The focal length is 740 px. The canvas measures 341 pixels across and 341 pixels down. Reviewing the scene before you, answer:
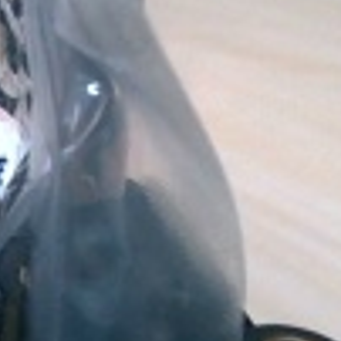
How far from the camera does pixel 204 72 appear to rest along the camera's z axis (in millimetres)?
489

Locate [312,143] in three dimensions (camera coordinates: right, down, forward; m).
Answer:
(0.071, -0.014, 0.423)

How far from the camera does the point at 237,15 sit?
0.547m

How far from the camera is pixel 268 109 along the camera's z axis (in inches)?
17.77

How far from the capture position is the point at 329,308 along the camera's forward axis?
0.332 m

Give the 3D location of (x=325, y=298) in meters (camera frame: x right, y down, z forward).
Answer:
(0.062, 0.054, 0.337)

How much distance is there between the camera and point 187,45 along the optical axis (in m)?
0.521

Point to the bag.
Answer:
(79, 140)

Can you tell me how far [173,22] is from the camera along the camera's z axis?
1.802 feet

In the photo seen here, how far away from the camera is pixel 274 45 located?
50.7 cm

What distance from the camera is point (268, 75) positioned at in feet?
1.573
